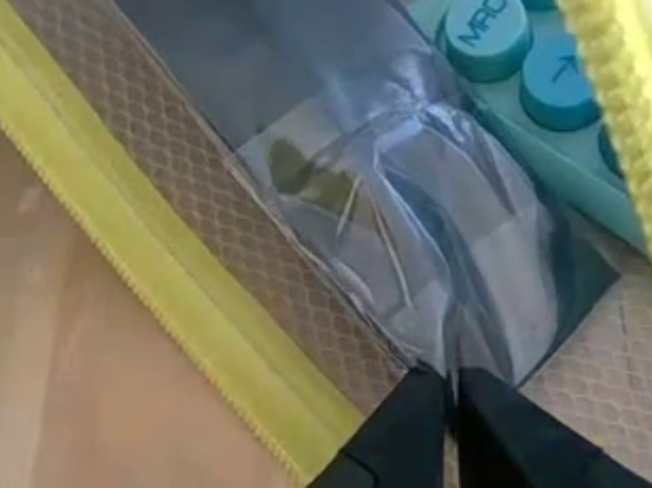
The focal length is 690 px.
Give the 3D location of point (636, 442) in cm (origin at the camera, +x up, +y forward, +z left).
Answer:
(-3.6, 11.7, -5.6)

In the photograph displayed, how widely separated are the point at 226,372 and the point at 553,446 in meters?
0.071

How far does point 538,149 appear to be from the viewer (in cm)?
13.1

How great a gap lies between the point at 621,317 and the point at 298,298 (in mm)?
63

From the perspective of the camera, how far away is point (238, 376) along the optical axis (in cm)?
12.7

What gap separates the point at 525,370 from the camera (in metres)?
0.117

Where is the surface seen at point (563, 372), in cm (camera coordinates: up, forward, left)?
(-2.4, 12.3, -4.5)

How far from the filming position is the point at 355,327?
128mm

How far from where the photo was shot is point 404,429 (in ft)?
0.256

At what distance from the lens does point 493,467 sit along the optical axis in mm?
76

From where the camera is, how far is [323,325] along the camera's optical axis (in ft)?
0.427

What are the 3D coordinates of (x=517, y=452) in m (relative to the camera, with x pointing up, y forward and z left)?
(-0.023, 0.071, -0.021)

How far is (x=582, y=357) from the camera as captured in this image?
0.409 feet

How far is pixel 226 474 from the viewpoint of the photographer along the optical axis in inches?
4.80

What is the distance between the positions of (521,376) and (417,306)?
23 mm

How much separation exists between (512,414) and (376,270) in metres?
0.043
